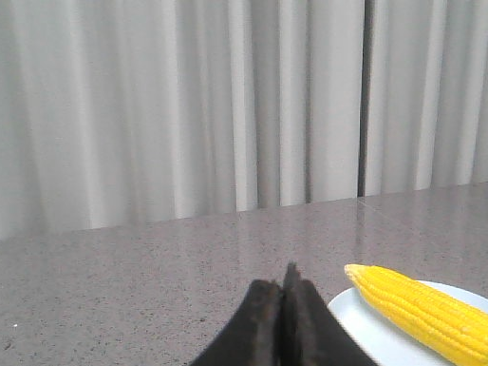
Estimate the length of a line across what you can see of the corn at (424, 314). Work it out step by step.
Actual size: about 4.9 cm
Edge pixels: (414, 337), (437, 290)
Size in the image = sqrt((437 - 414)^2 + (337 - 290)^2) = 52 px
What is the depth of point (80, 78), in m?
0.69
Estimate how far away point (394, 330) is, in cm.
45.5
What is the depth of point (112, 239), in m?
0.71
